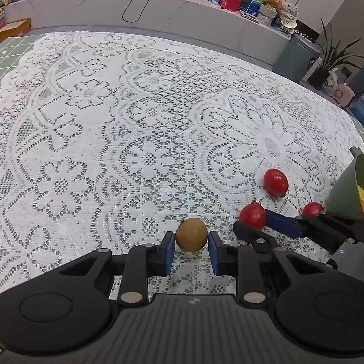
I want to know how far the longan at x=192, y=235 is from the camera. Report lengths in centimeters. 14.5 centimeters
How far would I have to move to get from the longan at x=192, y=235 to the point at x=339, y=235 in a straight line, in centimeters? 12.5 centimeters
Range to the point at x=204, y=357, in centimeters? 3.6 centimeters
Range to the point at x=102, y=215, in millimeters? 181 millimeters
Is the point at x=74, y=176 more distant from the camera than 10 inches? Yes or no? No
